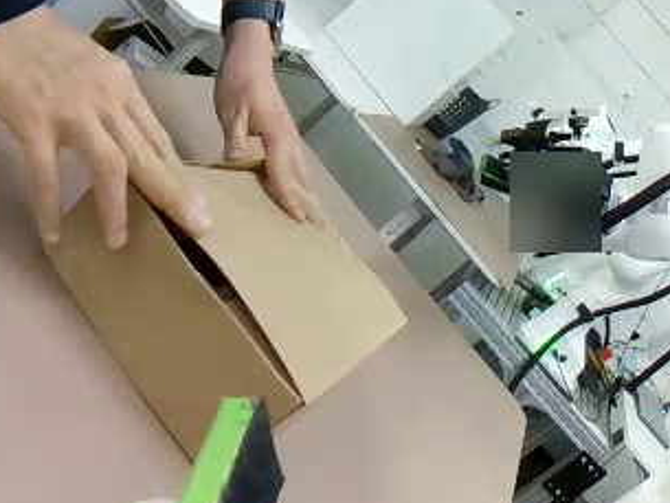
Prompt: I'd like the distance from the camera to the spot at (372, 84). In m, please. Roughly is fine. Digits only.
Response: 2.4

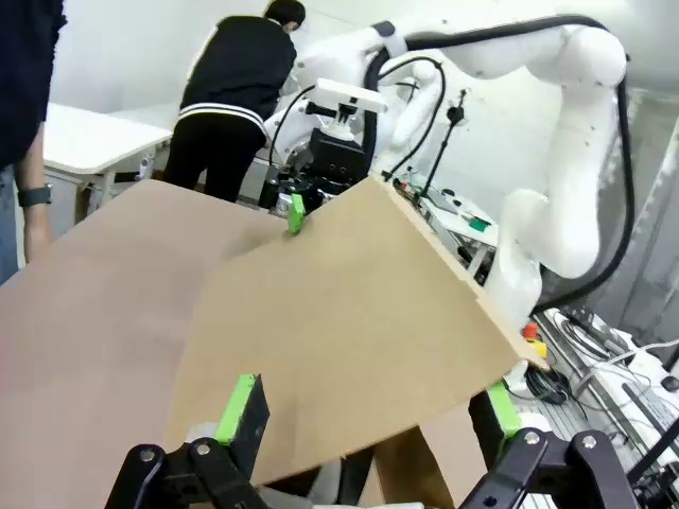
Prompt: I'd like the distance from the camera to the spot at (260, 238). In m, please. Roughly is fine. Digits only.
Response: 0.7

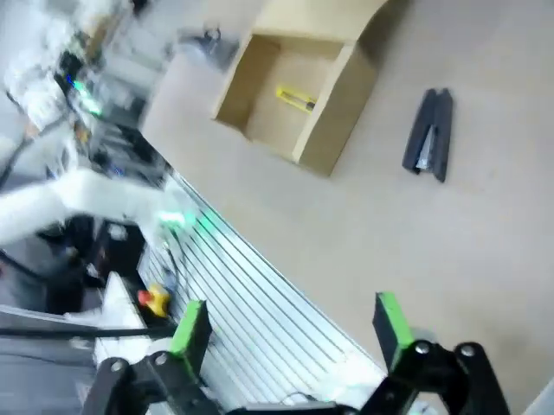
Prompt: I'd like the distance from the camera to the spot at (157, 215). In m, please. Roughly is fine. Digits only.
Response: 0.9

